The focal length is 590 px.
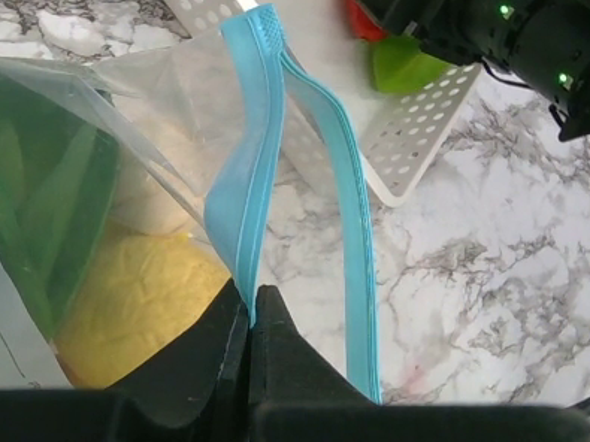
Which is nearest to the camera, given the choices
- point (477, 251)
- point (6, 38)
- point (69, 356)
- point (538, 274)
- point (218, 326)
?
point (218, 326)

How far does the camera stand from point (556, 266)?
0.713 meters

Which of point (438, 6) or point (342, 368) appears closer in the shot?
point (438, 6)

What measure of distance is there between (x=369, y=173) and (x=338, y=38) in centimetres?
15.4

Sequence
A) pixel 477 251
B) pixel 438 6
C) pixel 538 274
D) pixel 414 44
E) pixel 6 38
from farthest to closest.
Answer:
1. pixel 538 274
2. pixel 477 251
3. pixel 414 44
4. pixel 438 6
5. pixel 6 38

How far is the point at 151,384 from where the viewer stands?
8.1 centimetres

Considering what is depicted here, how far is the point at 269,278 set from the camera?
43.6 centimetres

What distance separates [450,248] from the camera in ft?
1.896

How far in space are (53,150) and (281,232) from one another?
246mm

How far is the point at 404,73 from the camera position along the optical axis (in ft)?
1.554

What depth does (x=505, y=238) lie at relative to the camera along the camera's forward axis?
64.2 cm

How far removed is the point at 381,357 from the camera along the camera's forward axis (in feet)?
1.681

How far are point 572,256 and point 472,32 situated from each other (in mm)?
462

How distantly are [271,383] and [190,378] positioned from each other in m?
0.012

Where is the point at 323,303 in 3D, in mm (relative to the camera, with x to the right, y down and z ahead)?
(22, 66, 470)

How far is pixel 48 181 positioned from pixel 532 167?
595 millimetres

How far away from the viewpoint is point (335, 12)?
1.568 ft

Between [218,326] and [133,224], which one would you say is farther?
[133,224]

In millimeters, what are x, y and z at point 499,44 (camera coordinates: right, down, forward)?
(123, -106, 355)

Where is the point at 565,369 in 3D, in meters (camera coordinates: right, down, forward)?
(0.331, 0.182, 0.723)

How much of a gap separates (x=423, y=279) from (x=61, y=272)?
1.315 ft

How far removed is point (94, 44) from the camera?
13.91 inches

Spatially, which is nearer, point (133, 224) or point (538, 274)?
point (133, 224)
